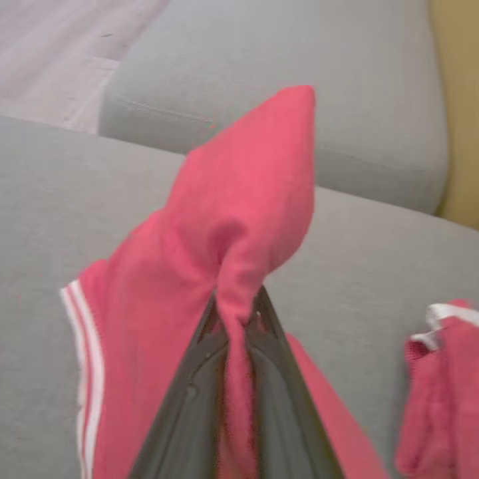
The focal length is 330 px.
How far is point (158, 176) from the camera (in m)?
0.364
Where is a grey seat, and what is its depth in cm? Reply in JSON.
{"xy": [223, 50], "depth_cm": 52.7}
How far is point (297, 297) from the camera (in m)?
0.289
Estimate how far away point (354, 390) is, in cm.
25.3
